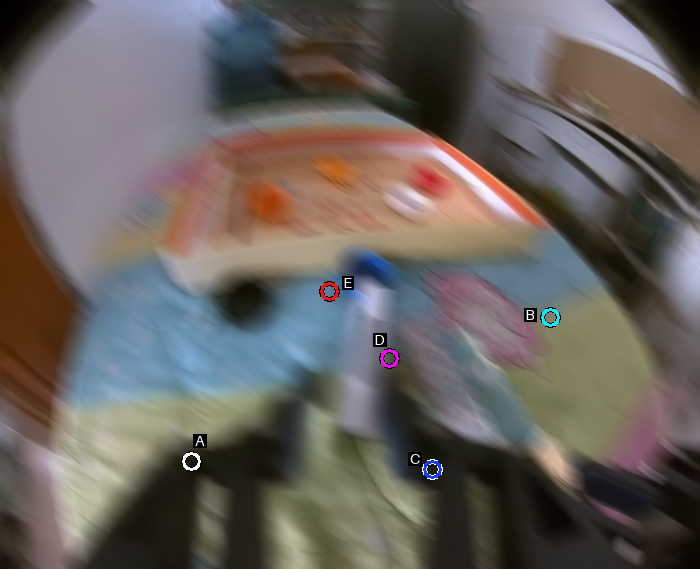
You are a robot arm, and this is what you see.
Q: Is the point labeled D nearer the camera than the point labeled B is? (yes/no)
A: Yes.
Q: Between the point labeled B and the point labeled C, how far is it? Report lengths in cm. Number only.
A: 16.7
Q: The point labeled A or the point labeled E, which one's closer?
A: point labeled A
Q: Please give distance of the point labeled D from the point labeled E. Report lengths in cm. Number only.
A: 5.5
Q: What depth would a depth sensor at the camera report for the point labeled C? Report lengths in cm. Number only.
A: 6.6
